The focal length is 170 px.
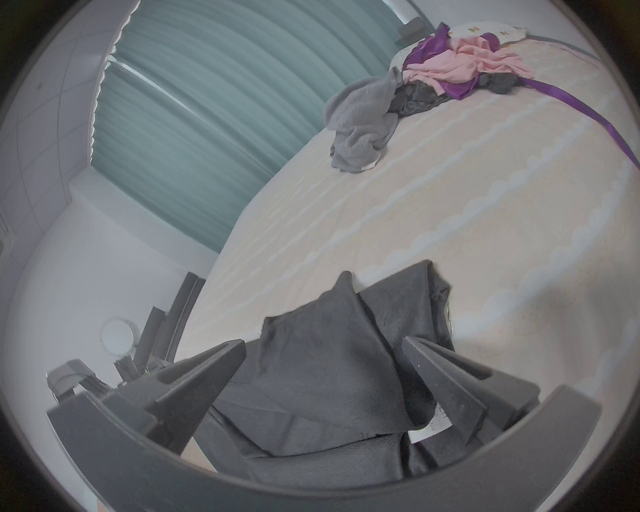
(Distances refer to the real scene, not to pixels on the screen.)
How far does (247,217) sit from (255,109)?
1.004m

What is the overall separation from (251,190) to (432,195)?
1865mm

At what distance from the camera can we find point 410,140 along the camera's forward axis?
0.758 ft

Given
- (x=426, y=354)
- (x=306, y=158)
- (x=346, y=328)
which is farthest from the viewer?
(x=306, y=158)

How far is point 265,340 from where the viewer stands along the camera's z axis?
8.22 inches

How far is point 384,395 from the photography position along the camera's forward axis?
93 millimetres

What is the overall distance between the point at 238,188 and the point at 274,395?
1943mm

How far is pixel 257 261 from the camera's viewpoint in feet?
1.334

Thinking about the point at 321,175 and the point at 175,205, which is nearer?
the point at 321,175

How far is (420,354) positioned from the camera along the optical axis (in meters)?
0.068

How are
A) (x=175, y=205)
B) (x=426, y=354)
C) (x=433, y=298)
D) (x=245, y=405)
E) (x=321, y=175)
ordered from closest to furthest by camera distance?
(x=426, y=354)
(x=433, y=298)
(x=245, y=405)
(x=321, y=175)
(x=175, y=205)

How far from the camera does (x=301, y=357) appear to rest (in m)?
0.159

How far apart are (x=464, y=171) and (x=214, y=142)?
6.284 ft

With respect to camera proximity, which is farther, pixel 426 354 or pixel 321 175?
pixel 321 175

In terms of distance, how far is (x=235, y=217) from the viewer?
1974 mm

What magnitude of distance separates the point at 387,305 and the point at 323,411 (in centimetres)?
10.3

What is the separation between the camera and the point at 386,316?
0.123m

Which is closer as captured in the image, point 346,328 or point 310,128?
point 346,328

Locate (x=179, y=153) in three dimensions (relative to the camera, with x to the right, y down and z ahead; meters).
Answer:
(-1.454, -1.062, 1.325)

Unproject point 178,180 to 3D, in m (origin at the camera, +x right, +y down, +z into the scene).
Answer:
(-1.627, -0.863, 1.547)

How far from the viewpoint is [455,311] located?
0.095 meters

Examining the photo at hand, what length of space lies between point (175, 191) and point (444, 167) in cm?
248.9

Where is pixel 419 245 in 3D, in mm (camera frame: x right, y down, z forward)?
(89, -9, 140)
